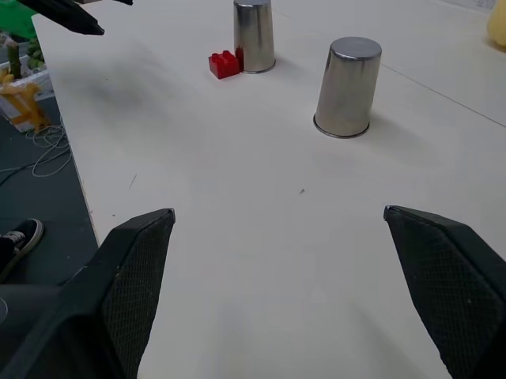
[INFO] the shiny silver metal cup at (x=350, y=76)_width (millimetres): 45
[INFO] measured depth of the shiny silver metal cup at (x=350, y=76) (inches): 10.2
